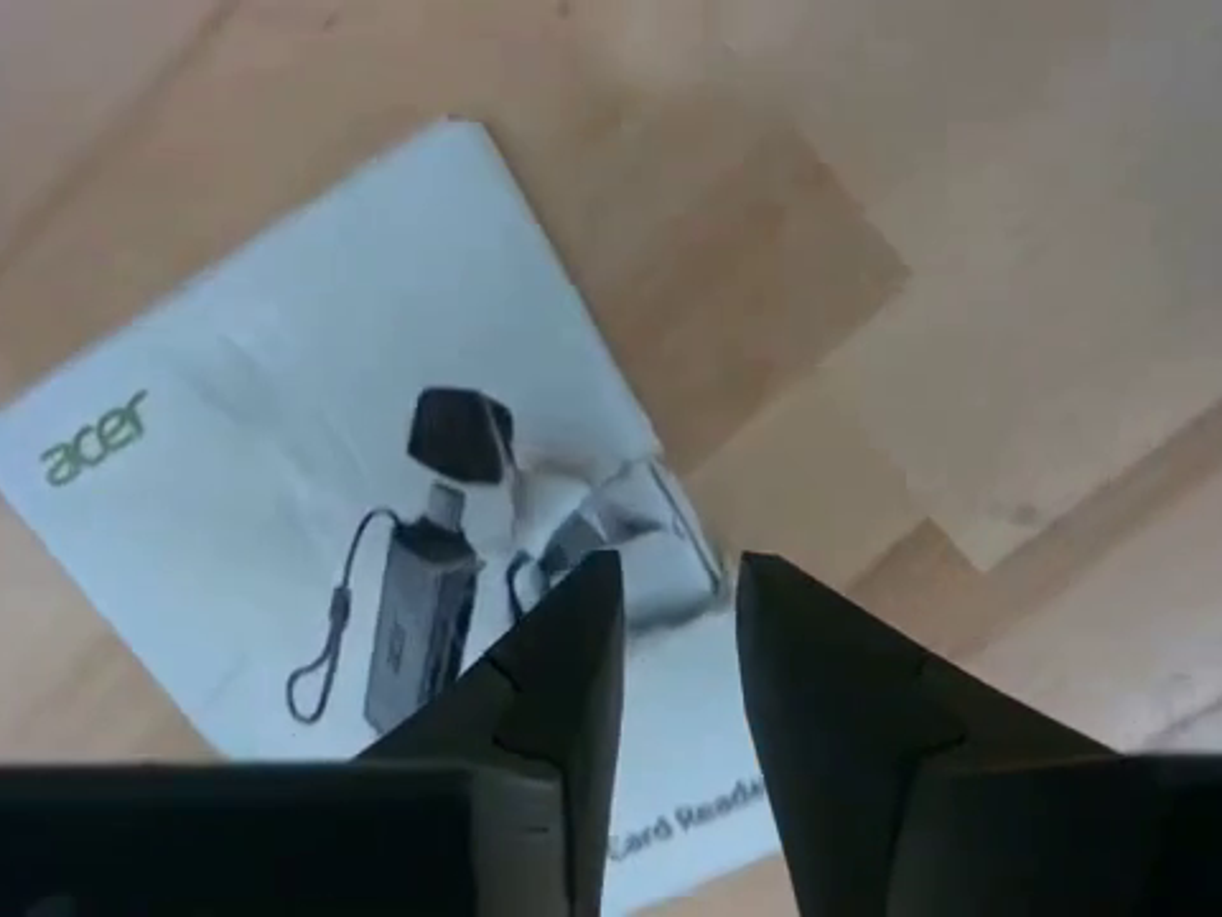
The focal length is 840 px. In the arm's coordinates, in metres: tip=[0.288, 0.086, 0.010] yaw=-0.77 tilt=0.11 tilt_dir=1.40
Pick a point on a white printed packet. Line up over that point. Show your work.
White printed packet: pixel (357, 551)
Spot straight below the gripper: (693, 544)
Error right in the picture ≈ -0.048 m
Error up in the picture ≈ 0.001 m
Picture right, in the arm's axes = (cos(yaw), sin(yaw)) = (cos(-0.77), sin(-0.77)) = (0.718, -0.696)
Picture up, in the arm's axes = (-sin(yaw), cos(yaw)) = (0.696, 0.718)
Move = error right * picture right + error up * picture up = -0.048 * (0.718, -0.696) + 0.001 * (0.696, 0.718) = (-0.034, 0.034) m
New position = tip + move = (0.288, 0.086) + (-0.034, 0.034) = (0.254, 0.120) m
Distance to move = sqrt((-0.034)^2 + 0.034^2) = 0.048 m
Lined up to begin with (within 0.02 m)? 0.048 >= 0.02, so no
